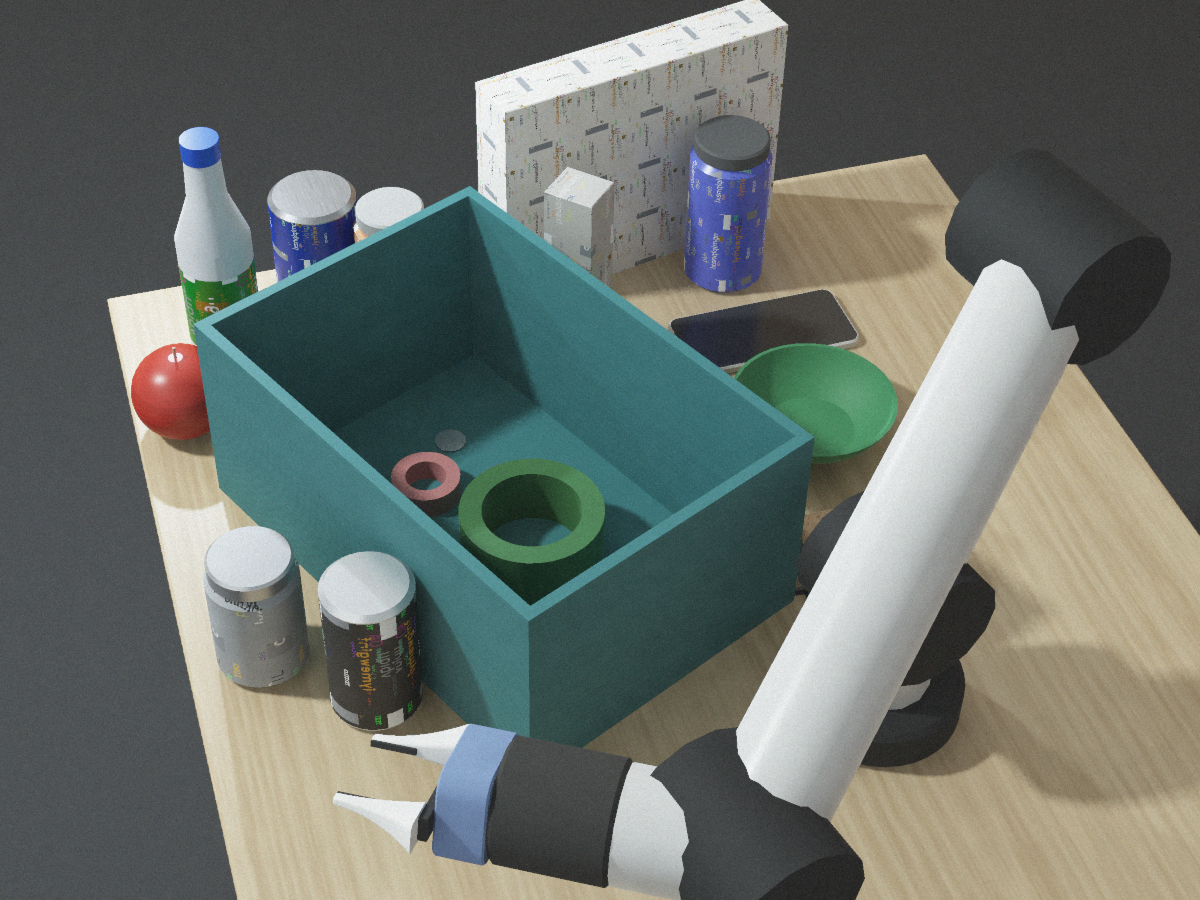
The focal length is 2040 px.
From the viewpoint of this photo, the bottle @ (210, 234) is 5.2 ft away.
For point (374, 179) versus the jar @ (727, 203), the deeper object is point (374, 179).
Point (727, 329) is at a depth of 5.7 ft.
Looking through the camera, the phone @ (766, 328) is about 5.7 ft away.
